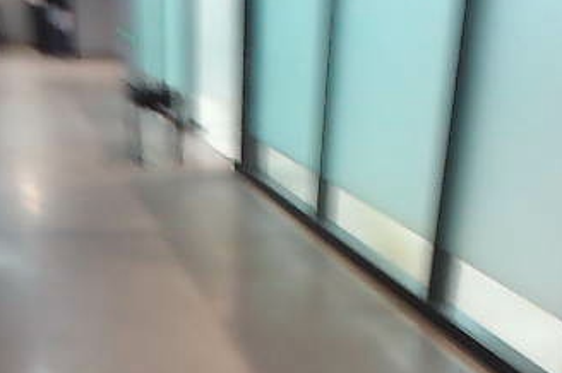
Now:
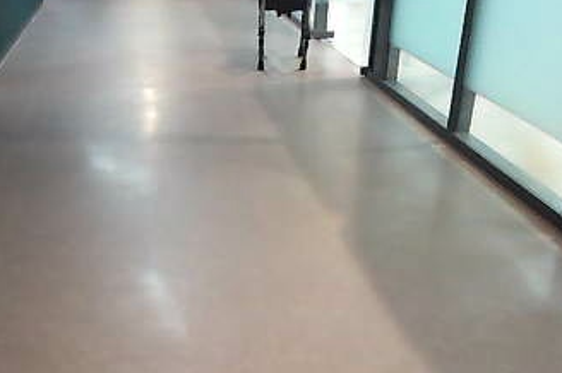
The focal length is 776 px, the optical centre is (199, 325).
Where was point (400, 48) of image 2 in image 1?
[266, 144]
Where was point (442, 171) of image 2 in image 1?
[312, 259]
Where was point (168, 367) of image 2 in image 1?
out of view
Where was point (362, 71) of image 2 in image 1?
[234, 164]
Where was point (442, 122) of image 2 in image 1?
[309, 212]
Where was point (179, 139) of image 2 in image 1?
[59, 234]
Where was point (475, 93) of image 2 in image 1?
[336, 186]
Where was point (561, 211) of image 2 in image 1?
[419, 294]
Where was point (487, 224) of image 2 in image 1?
[356, 309]
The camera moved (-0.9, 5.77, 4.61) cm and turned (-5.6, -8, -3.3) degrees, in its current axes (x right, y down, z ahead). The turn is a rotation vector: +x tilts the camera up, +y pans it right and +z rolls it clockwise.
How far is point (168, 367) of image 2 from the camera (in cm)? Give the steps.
Same point in image 1: out of view, so can't triangulate
Estimated depth ~ 187.8 cm
